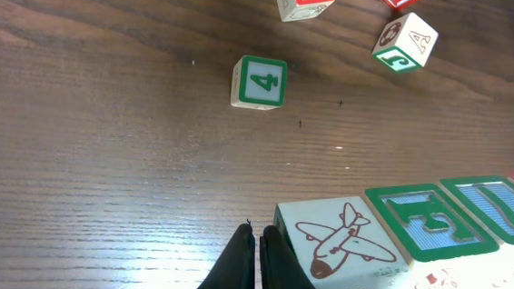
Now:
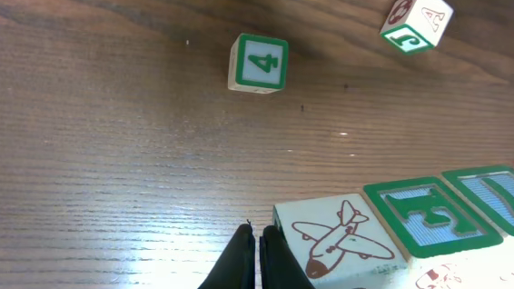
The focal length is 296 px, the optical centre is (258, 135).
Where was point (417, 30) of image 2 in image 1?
[406, 51]
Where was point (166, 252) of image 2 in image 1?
[170, 261]
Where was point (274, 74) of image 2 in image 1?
[274, 92]
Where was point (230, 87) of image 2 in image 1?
[233, 104]
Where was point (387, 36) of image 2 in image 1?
[378, 57]
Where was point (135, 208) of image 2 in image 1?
[142, 219]
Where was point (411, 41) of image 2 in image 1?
[401, 61]
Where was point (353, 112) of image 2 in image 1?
[348, 127]
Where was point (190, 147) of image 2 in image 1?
[194, 160]
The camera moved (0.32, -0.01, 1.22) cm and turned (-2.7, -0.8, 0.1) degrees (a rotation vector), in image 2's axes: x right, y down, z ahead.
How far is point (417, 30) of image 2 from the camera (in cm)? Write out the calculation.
Match in image 1: (406, 51)
Lens distortion: small
Without the rotation = (406, 51) rotated by (2.7, 0.8, -0.1) degrees = (413, 35)
Shift in y = 35 - 30 = 5 px, too small to triangulate
Depth by eye ≈ 19.8 cm
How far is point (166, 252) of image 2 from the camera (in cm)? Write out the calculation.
Match in image 1: (170, 261)
Lens distortion: small
Without the rotation = (170, 261) rotated by (2.7, 0.8, -0.1) degrees = (176, 245)
Shift in x = 176 - 166 = 10 px
Pixels from centre = 176 - 258 = -82 px
Depth = (focal length * move right - pixels from centre * move ahead) / shift = (296 * 0.32 - (-82) * 1.22) / 10 = (94.72 - (-100.04)) / 10 = 194.76 / 10 = 19.5 cm
